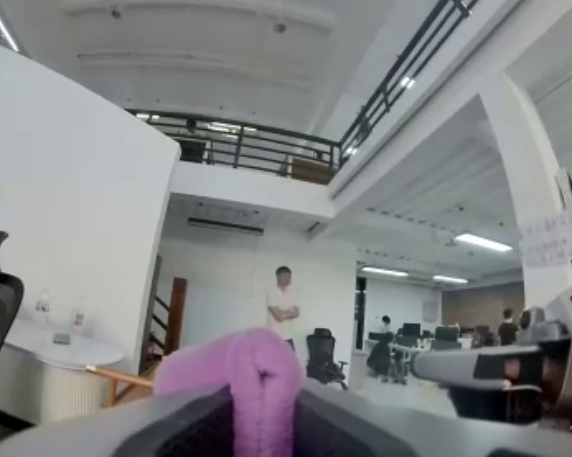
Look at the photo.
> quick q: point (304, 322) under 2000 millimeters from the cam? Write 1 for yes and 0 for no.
0
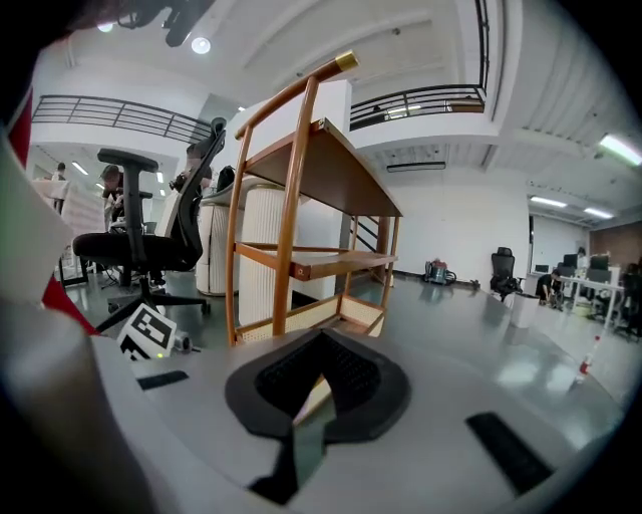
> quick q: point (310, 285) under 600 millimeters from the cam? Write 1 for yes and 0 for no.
0
